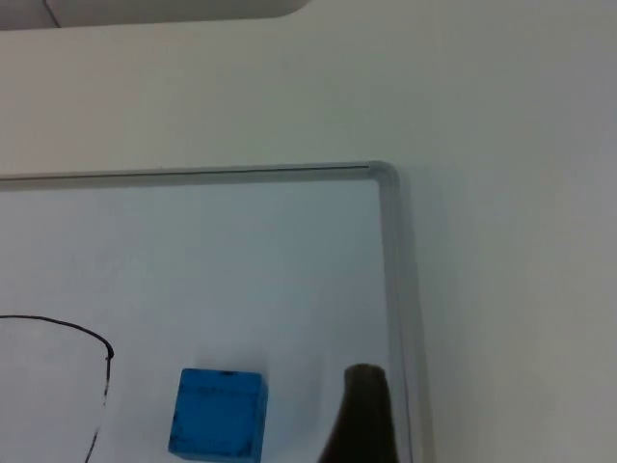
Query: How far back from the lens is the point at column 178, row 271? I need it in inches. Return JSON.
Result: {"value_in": 18.0}
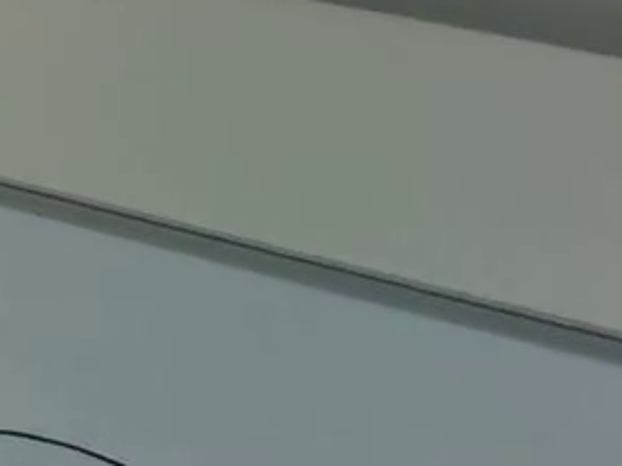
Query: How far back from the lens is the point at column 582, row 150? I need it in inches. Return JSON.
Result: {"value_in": 25.7}
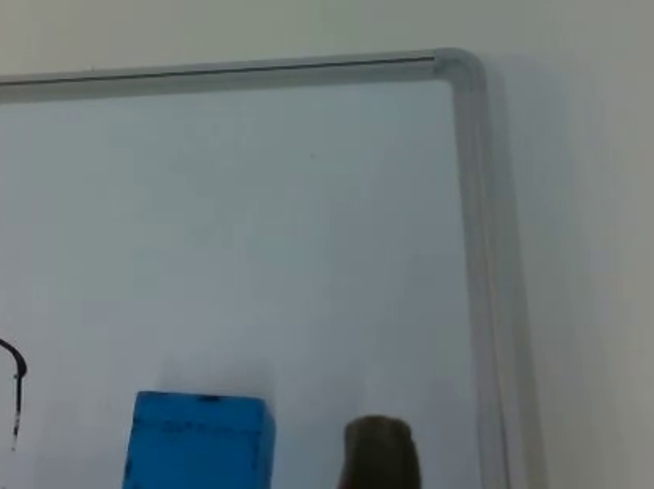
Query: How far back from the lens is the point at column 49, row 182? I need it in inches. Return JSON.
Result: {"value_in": 18.6}
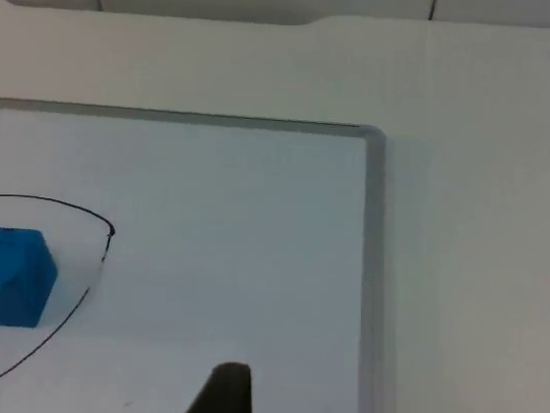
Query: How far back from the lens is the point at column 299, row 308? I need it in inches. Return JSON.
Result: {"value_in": 17.7}
